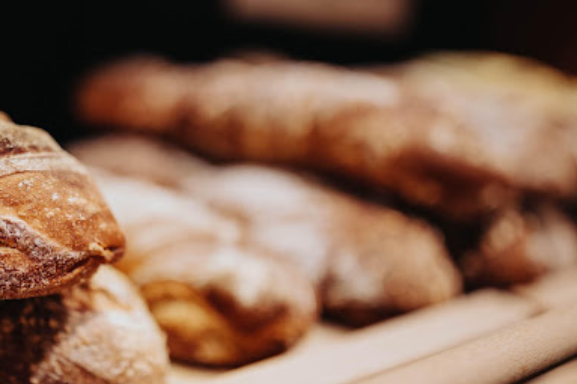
1. Of the loaf of bread at pixel 9,342 and the crusty baguette at pixel 303,127, which one is farther from the camera? Answer in a sentence.
Given the crusty baguette at pixel 303,127 and the loaf of bread at pixel 9,342, the farther one from the lens is the crusty baguette.
